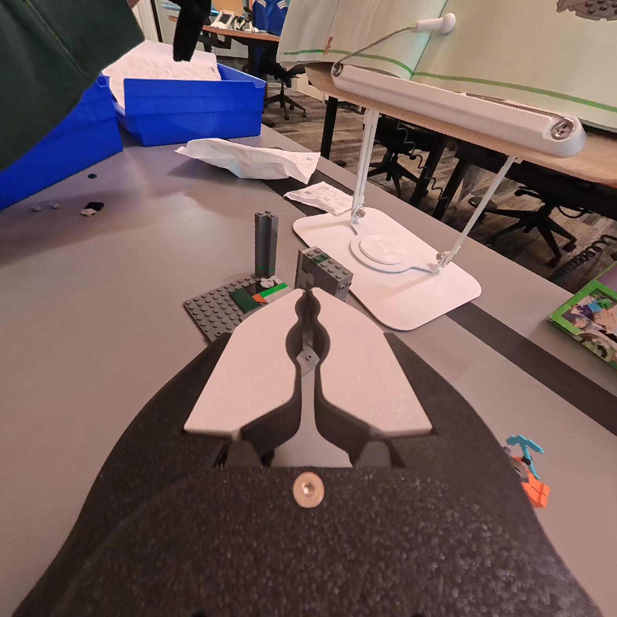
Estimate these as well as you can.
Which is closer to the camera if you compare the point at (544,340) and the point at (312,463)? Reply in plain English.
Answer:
The point at (312,463) is closest.
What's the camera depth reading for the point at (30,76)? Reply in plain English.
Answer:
I'd estimate 19.5 centimetres.
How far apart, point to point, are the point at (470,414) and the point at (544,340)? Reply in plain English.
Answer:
About 29.8 centimetres apart.
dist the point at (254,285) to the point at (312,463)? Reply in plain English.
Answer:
Straight line: 17.3 centimetres.
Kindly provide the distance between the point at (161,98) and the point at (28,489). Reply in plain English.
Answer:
approx 57.5 centimetres
